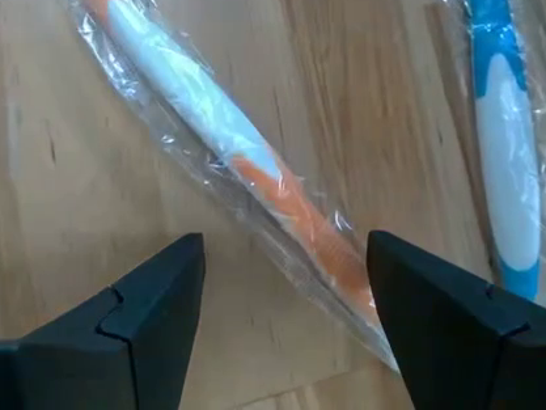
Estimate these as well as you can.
How far should the fingers shift up or down, in the wrist frame, to be in line with the orange-and-white toothbrush seen at (244,174)?
Answer: up 2.0 cm
Is 3 cm more than the distance from the fingertips to the blue-and-white toothbrush seen at (506,148)?
Answer: no
On which side, left or right, of the fingers is the orange-and-white toothbrush seen at (244,174)?
Answer: left
